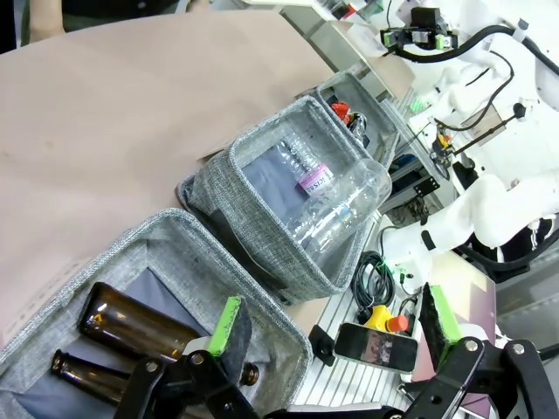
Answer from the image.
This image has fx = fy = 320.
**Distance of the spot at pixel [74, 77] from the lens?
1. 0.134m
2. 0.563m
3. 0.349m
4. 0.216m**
3. 0.349m

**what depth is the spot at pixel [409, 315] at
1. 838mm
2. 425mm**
1. 838mm

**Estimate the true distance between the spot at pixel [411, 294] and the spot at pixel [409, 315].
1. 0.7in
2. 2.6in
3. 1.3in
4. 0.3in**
2. 2.6in

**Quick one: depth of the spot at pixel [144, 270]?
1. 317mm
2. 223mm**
1. 317mm

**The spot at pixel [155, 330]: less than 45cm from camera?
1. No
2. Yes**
2. Yes

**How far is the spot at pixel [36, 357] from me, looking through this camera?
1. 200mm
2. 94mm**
1. 200mm

